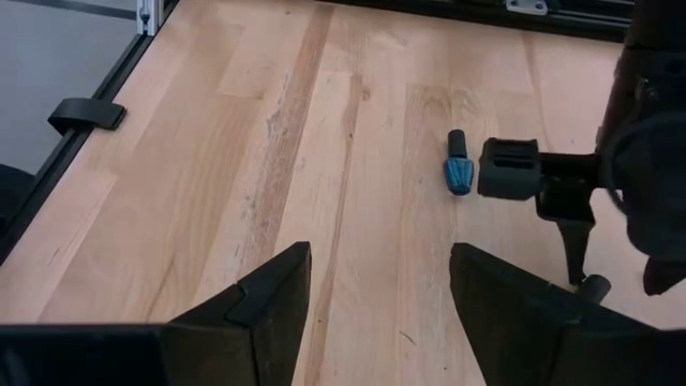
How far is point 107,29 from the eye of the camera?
0.394 m

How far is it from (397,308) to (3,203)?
0.313m

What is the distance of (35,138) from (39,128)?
14 mm

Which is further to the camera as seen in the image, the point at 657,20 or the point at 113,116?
the point at 113,116

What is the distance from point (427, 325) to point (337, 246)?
0.282ft

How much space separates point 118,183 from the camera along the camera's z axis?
0.283 m

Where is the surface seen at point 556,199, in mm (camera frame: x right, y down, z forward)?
(127, 3, 206)

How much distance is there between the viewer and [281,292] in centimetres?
7.3

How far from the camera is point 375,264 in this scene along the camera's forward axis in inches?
10.31

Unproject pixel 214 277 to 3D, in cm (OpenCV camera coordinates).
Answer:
(-9.4, 5.9, 24.9)

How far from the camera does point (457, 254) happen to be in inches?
3.91

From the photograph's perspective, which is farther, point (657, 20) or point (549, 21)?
point (549, 21)

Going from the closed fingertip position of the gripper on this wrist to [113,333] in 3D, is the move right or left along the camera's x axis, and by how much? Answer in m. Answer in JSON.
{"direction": "left", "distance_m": 0.034}

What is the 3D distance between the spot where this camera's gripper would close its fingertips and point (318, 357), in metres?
0.149

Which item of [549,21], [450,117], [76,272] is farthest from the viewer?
[549,21]

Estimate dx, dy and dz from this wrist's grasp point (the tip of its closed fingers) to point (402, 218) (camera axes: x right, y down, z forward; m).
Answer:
(0.037, 0.001, 0.174)

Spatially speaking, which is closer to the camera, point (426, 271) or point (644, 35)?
point (644, 35)

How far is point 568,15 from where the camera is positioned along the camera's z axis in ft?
1.376

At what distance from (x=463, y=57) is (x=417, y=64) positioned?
59 mm

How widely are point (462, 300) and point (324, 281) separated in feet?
0.551

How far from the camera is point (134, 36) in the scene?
383 mm

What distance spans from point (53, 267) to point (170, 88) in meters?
0.189

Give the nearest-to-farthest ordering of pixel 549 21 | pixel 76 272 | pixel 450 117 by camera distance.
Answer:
pixel 76 272 → pixel 450 117 → pixel 549 21

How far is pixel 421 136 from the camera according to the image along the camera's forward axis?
33.1 cm

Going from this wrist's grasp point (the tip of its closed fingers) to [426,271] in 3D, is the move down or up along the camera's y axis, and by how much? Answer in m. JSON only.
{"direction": "down", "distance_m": 0.040}

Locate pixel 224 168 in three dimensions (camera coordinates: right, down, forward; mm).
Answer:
(-104, -22, 298)

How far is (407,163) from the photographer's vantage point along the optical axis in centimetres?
31.3
